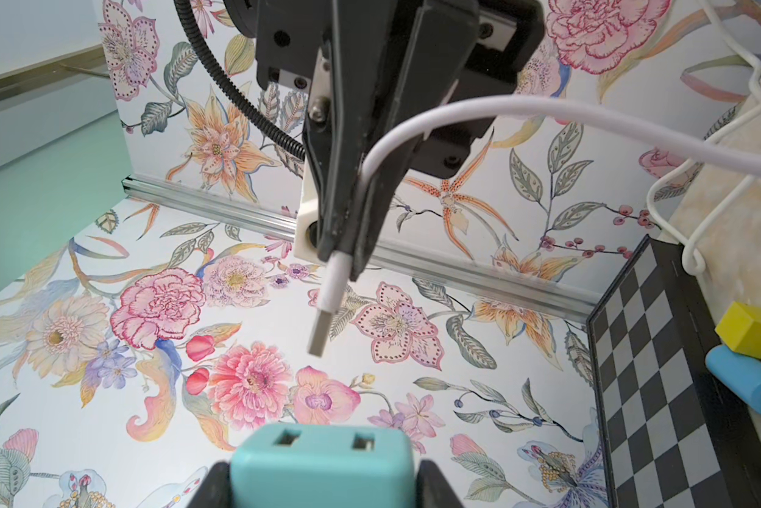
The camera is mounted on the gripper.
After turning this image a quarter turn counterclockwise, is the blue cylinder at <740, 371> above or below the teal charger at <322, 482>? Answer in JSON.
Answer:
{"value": "above"}
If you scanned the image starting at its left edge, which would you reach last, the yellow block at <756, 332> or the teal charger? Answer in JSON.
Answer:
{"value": "the yellow block"}
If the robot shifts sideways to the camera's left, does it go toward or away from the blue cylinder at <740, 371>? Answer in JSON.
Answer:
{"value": "away from"}
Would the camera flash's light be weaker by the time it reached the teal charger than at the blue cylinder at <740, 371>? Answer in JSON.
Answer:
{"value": "no"}
